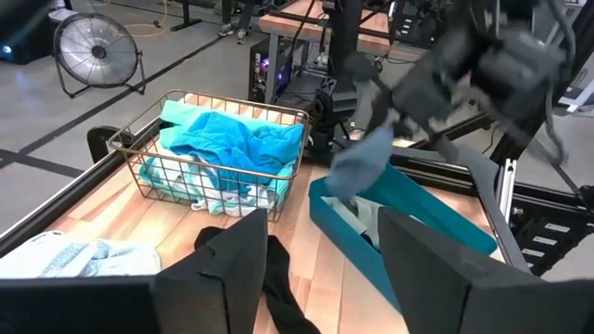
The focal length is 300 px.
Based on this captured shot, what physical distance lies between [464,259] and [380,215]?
3.8 cm

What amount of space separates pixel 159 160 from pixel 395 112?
35.8cm

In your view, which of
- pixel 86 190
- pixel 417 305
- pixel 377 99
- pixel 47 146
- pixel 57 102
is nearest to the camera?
pixel 417 305

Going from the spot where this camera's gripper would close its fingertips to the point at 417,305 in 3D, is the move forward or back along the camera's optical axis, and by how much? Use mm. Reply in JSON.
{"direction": "back", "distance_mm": 31}

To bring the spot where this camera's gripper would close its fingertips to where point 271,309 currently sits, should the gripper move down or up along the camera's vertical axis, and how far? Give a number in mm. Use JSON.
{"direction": "down", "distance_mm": 160}

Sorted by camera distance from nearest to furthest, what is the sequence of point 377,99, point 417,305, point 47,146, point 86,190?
point 417,305
point 377,99
point 86,190
point 47,146

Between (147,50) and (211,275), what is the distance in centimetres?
382.2

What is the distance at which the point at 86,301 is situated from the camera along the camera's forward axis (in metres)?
0.035

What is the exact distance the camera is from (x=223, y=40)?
12.583 feet

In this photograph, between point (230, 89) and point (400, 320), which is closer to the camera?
point (400, 320)

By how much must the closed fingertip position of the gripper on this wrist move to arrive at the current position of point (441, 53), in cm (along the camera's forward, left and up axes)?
(23.5, -15.5, 15.4)

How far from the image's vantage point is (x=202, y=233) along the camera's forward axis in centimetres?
46.5

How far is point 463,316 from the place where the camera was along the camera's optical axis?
61mm

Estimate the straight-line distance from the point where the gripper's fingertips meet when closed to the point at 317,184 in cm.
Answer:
40.3

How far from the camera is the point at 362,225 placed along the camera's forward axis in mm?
495

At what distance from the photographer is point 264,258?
97 mm

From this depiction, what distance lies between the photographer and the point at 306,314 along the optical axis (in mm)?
396

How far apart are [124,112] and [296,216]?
2217 mm

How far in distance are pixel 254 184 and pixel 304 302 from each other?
186mm

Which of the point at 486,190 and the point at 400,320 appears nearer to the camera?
the point at 400,320

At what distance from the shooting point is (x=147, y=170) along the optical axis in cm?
47.7

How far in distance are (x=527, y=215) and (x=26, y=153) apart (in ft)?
7.872

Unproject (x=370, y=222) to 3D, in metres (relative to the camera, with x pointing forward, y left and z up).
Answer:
(0.513, -0.123, -0.089)

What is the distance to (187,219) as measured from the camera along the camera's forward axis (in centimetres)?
49.5

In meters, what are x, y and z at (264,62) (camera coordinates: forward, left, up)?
(2.351, 0.273, 0.840)

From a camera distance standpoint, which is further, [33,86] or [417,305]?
[33,86]

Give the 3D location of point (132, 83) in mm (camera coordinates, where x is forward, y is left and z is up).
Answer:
(2583, 1443, 744)
